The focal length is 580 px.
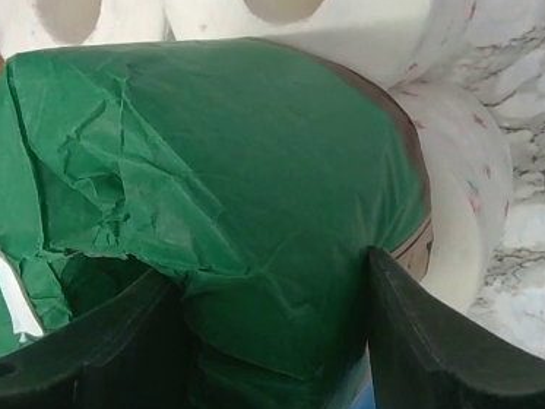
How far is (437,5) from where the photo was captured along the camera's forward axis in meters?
0.20

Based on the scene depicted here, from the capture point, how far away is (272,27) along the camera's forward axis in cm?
21.4

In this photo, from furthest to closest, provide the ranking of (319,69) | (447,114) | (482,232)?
1. (447,114)
2. (482,232)
3. (319,69)

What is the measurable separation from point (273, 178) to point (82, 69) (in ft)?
0.15

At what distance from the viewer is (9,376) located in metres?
0.07

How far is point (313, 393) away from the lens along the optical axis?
0.370 feet

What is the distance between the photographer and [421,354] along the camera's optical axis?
0.08 m

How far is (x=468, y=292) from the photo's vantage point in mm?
208

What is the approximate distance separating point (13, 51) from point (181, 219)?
0.716 feet

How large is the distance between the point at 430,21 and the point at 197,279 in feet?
0.43

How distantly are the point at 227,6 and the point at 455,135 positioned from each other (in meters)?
0.10

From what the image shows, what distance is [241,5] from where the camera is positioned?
218mm

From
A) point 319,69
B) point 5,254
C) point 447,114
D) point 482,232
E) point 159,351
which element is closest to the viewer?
point 159,351

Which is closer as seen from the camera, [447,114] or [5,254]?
[5,254]

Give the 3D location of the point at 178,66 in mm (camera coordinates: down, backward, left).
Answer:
(-31, -128, 21)

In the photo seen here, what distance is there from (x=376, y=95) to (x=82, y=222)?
9.9cm

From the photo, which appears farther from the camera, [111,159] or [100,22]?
[100,22]

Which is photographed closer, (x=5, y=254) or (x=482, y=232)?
(x=5, y=254)

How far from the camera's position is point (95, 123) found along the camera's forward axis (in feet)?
0.38

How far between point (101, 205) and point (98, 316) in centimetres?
2.8

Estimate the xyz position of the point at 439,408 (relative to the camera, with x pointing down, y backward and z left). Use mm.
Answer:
(23, -65, -19)

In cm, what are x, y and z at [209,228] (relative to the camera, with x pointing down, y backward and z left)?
(0.4, -10.6, 1.1)

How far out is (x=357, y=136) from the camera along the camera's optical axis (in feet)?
0.49
